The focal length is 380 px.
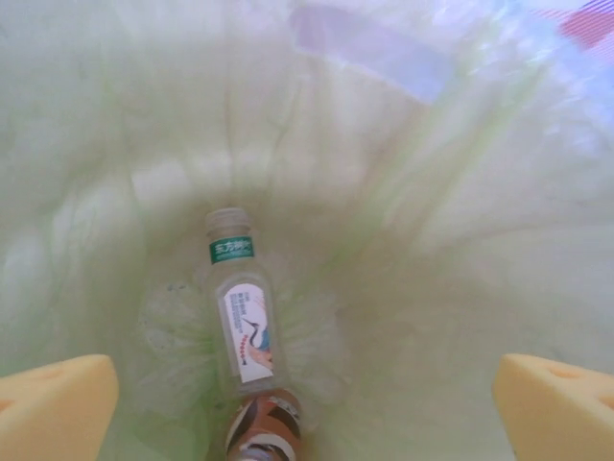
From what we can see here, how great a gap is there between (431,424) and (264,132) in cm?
22.5

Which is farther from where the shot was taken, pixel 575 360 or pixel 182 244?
pixel 182 244

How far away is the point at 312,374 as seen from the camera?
14.05 inches

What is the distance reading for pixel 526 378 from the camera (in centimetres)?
8.0

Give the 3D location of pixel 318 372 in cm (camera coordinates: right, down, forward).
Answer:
(1.6, 13.3, 35.6)

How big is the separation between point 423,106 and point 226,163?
0.448 feet

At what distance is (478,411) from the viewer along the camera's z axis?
0.226m

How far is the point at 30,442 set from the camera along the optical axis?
0.217ft

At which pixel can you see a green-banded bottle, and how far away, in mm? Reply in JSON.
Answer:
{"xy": [246, 307], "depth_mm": 326}

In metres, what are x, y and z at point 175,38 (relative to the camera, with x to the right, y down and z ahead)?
(-0.055, -0.084, 0.162)

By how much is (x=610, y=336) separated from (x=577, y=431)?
0.149 meters

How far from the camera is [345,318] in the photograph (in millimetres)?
350

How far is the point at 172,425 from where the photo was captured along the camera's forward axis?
0.337 m

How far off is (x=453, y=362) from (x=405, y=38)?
20.3cm

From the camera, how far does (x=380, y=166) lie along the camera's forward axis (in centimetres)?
27.3

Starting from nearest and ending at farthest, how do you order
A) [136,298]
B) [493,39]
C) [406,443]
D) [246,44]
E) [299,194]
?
[246,44] → [493,39] → [406,443] → [299,194] → [136,298]

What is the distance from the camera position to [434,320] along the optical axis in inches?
10.49

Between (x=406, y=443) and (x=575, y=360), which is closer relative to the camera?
(x=575, y=360)
